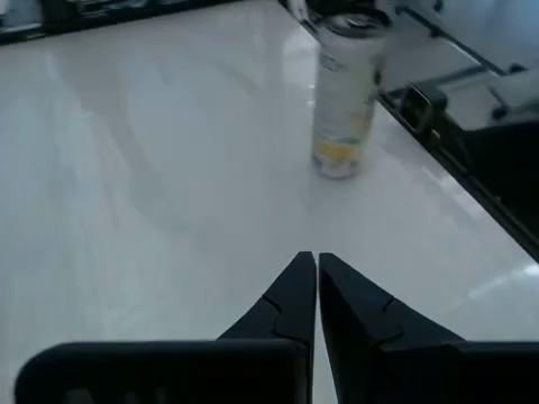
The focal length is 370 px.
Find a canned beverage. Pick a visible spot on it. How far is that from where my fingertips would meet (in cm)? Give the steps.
Where the fingertips would meet: pixel (316, 269), depth ≈ 11.0 cm
Canned beverage: pixel (352, 29), depth ≈ 28.8 cm
Forward = object depth - fingertip depth = 28.8 - 11.0 = 17.8 cm
Right of the fingertips ≈ 4.5 cm
Down from the fingertips ≈ -15.9 cm
Straight-line distance = √(forward² + right² + down²) = √(17.8² + 4.5² + (-15.9)²) = 24.3 cm
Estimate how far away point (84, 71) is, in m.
0.535
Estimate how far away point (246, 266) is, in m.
0.325
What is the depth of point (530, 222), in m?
0.353
